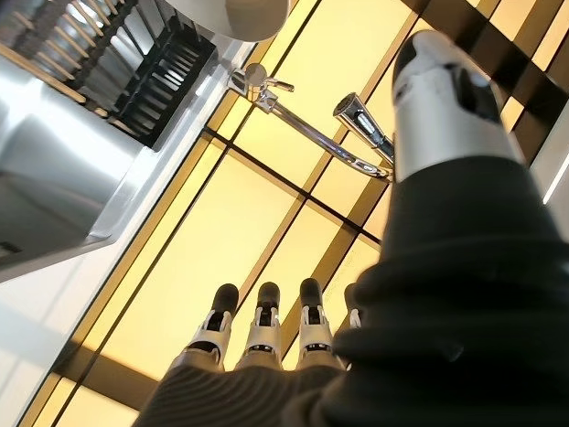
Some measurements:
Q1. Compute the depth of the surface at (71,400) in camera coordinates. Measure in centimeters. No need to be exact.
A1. The distance from the camera to the surface at (71,400) is 58 centimeters.

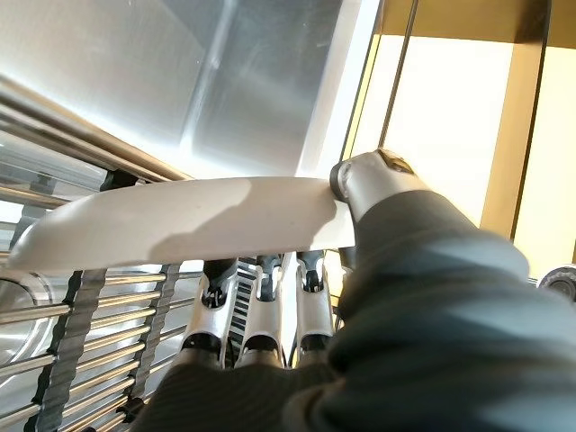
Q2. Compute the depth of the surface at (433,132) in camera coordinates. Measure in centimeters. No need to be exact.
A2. The distance from the camera to the surface at (433,132) is 53 centimeters.

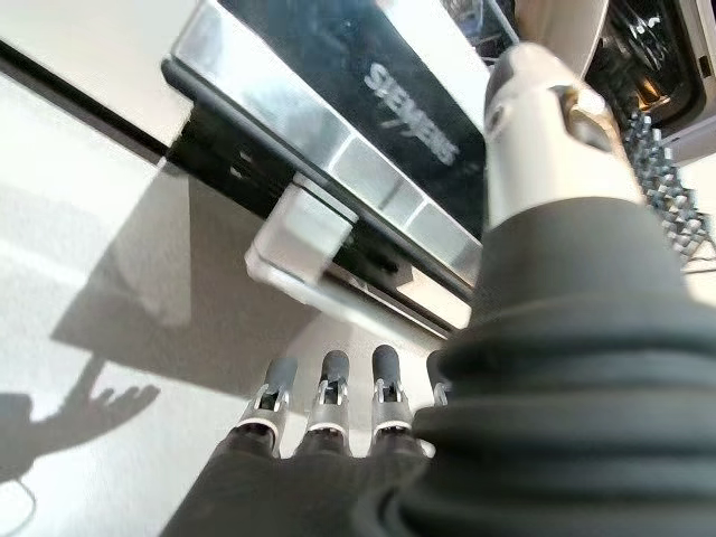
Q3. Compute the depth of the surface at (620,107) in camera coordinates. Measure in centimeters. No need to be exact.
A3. The distance from the camera to the surface at (620,107) is 50 centimeters.

